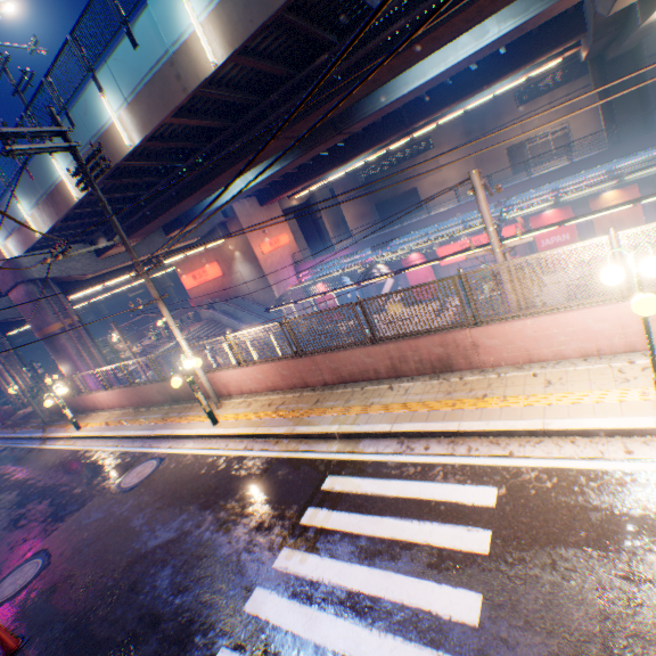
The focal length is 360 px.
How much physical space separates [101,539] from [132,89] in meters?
13.3

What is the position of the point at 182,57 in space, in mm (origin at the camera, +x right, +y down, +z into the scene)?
(-4287, -8017, 10633)

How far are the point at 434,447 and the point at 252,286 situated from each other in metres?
32.2

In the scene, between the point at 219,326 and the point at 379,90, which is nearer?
the point at 379,90

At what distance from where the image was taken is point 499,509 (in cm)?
508

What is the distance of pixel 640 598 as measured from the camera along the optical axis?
3.60m

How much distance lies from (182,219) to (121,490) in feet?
67.6

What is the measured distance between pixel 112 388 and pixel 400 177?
44.3 metres

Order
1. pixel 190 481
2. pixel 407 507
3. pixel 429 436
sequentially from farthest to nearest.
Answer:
pixel 190 481, pixel 429 436, pixel 407 507

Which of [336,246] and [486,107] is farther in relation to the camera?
[336,246]

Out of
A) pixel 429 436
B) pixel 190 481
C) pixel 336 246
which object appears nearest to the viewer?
pixel 429 436

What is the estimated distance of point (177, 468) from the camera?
1032cm

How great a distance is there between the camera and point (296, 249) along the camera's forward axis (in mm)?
39518

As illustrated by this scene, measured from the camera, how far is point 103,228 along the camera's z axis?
70.8 feet

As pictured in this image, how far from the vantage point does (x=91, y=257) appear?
77.2ft

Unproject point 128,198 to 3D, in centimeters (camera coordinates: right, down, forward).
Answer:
(-1057, -687, 1930)

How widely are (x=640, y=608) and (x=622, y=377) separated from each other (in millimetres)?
3663

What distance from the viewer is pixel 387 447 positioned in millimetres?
7299

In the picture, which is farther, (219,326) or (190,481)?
(219,326)

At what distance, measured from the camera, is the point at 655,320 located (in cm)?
603

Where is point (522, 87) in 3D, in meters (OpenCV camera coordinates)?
(21.20, -26.28, 38.62)

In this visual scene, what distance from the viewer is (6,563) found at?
9526mm

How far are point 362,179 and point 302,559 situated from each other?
53.7m
